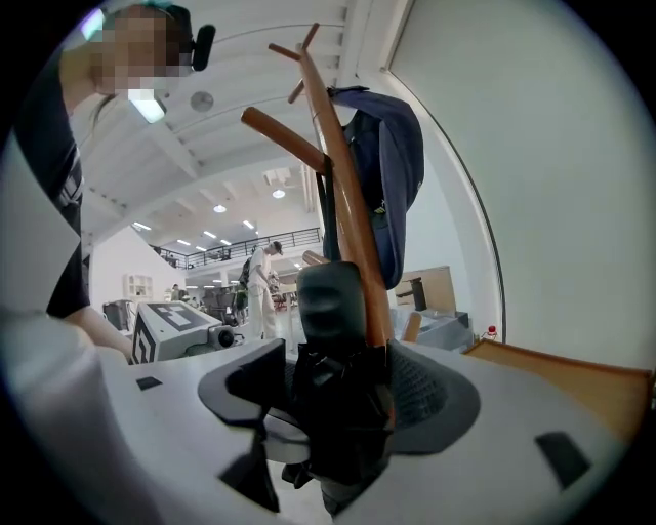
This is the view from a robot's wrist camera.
The segment joining point (248, 132) and the umbrella at (332, 305) has a length of 236 cm.
The distance from the camera to point (197, 189) minus the distance to point (327, 330) comes out to 169 cm.
How much farther point (439, 161) is than the umbrella at (332, 305) from the camera: 49 cm.
Of point (201, 350) and point (272, 159), the one in front from the camera's view is point (201, 350).
Looking through the camera, point (248, 132) is about 145 cm away.
Along the camera's viewing axis, point (346, 234) is 12 cm out.
A string stretched from point (346, 234) to point (272, 159) would measure 220 cm.
Measured point to point, point (327, 330) and point (197, 189) are 285 cm apart.
